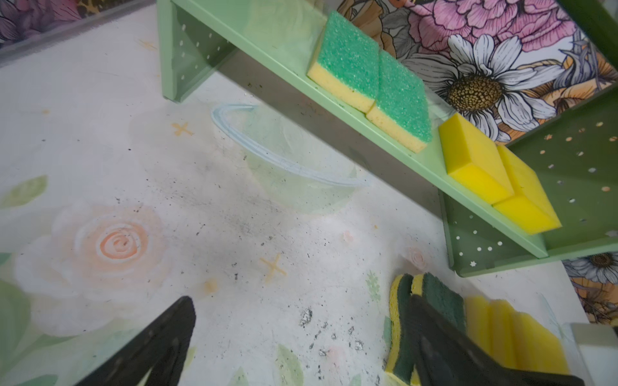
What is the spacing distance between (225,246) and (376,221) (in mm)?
230

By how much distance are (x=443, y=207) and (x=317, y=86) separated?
387 millimetres

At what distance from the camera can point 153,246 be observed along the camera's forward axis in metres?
0.20

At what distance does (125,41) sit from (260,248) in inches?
11.70

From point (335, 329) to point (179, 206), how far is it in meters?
0.21

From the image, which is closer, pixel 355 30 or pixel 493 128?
pixel 355 30

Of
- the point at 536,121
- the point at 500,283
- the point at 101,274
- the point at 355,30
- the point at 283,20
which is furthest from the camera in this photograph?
the point at 536,121

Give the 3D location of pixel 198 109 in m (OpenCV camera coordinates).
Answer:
(-0.134, -0.093, 0.283)

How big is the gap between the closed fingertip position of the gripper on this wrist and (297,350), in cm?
15.4

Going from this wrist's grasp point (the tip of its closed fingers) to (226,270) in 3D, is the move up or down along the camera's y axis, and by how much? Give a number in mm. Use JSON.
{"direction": "down", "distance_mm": 27}

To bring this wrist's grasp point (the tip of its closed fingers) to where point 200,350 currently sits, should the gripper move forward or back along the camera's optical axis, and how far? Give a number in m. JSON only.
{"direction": "forward", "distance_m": 0.085}

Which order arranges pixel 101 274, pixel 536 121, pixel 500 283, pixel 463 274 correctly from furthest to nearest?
pixel 536 121
pixel 500 283
pixel 463 274
pixel 101 274

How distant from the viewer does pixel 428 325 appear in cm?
8.0

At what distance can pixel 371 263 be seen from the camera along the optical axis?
0.984 ft

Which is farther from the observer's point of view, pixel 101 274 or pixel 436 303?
pixel 436 303

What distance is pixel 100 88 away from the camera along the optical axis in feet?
0.78

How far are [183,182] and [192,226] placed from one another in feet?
0.16

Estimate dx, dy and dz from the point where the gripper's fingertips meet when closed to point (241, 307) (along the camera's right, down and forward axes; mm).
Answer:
(-56, 57, 112)

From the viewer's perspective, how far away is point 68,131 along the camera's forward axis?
20.6cm

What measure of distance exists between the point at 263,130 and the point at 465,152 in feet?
0.82

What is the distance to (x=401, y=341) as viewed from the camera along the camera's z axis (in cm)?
24.6

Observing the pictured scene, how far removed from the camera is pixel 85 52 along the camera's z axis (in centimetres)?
24.6

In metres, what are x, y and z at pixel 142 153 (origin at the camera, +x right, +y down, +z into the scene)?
(-0.166, -0.032, 0.227)

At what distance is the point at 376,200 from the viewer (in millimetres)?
365

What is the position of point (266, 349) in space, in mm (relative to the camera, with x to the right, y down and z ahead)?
(-32, 141, 200)

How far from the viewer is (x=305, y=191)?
0.30 metres
